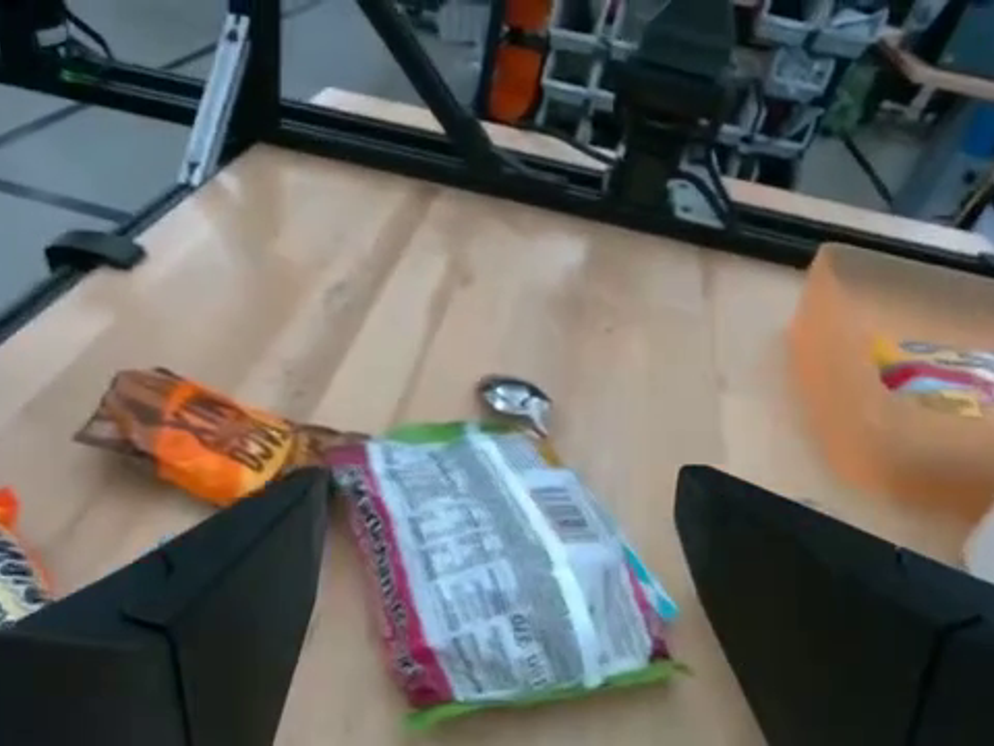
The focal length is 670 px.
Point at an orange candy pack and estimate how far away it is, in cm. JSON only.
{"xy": [191, 438], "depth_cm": 31.2}
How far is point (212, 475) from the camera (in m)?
0.306
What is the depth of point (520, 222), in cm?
58.2
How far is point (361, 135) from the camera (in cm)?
64.6
